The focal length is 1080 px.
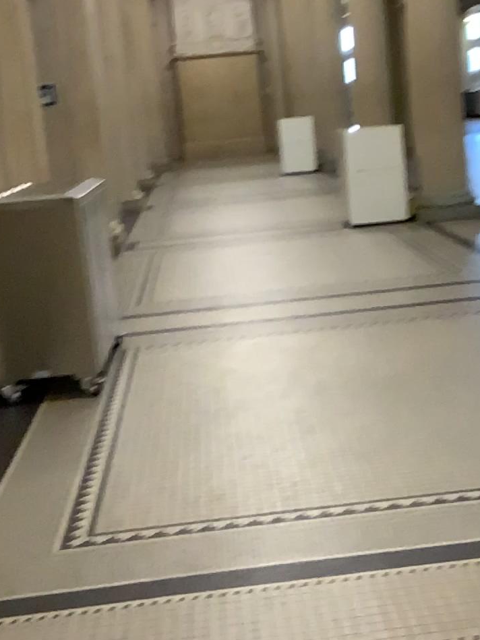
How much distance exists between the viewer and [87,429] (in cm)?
481

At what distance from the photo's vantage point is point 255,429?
180 inches

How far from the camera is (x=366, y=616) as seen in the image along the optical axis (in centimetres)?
292

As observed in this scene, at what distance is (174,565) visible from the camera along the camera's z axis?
11.1ft

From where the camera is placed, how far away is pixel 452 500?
3647 millimetres

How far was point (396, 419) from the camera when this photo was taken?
14.8 ft

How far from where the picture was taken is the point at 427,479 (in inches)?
151

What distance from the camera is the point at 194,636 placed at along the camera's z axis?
2913 mm

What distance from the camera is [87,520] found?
379 cm
